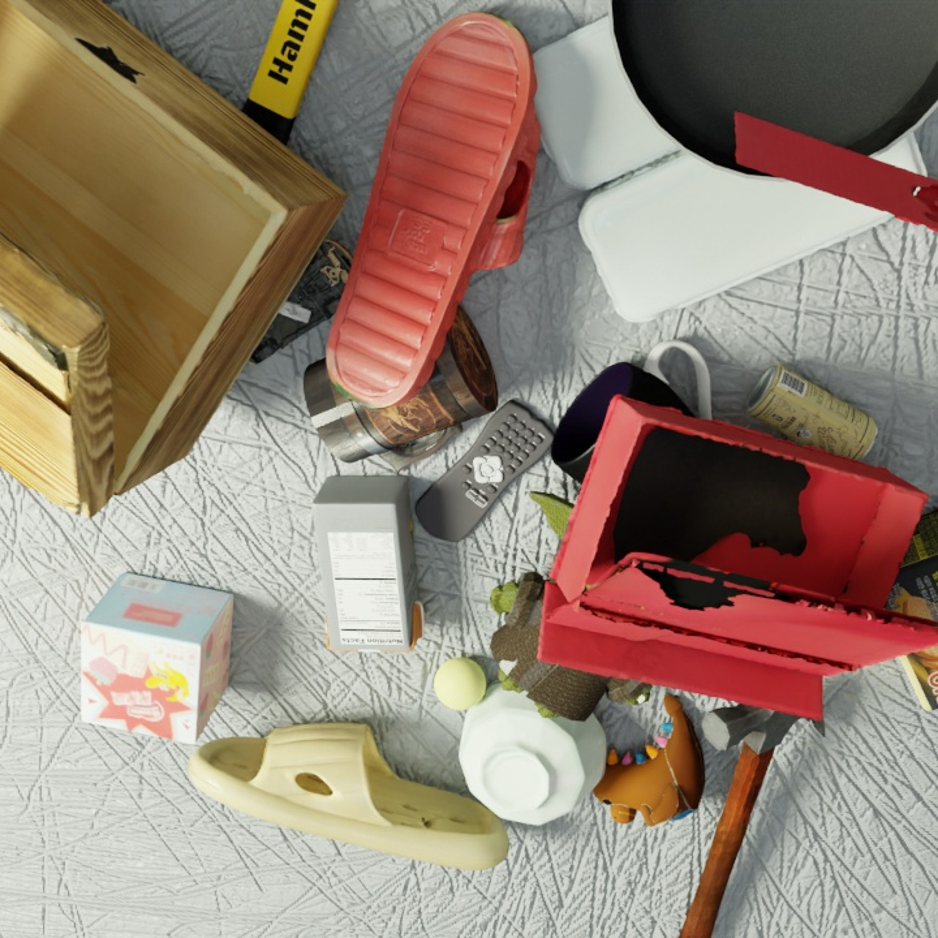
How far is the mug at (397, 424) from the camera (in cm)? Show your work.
Endpoints: (315, 429), (492, 364)
True size ≈ 12.8 cm
Apparent size = √((492 − 315)² + (429 − 364)²) = 189 px
Focal length ≈ 1200 px
Depth = focal length × true size ÷ apparent size = 1200 × 12.8 ÷ 189 = 81.3 cm
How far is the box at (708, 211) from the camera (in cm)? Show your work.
Endpoints: (606, 14), (723, 291)
True size ≈ 18.4 cm
Apparent size = √((723 − 606)² + (291 − 14)²) = 301 px
Depth = focal length × true size ÷ apparent size = 1200 × 18.4 ÷ 301 = 73.4 cm
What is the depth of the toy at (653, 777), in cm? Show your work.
Endpoints: (665, 694), (664, 821)
True size ≈ 10.0 cm
Apparent size = √((665 − 664)² + (821 − 694)²) = 127 px
Depth = focal length × true size ÷ apparent size = 1200 × 10.0 ÷ 127 = 94.5 cm
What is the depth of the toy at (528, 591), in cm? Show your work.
Endpoints: (532, 492), (626, 704)
True size ≈ 16.7 cm
Apparent size = √((626 − 532)² + (704 − 492)²) = 232 px
Depth = focal length × true size ÷ apparent size = 1200 × 16.7 ÷ 232 = 86.4 cm
